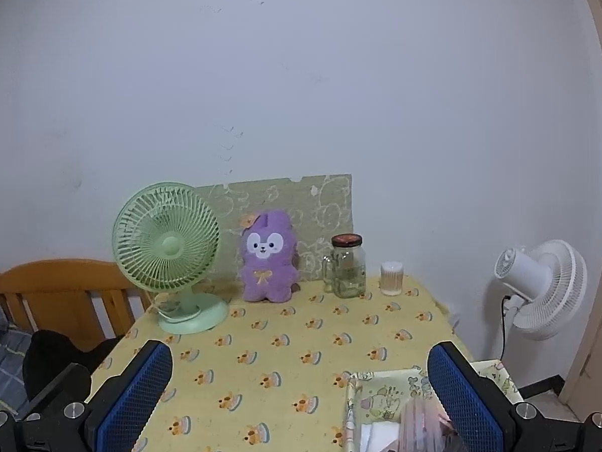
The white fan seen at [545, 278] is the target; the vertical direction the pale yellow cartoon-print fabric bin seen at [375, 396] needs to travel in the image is up.
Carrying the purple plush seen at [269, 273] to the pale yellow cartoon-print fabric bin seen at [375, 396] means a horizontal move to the right in the frame.
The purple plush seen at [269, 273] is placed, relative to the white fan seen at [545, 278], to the left in this shot.
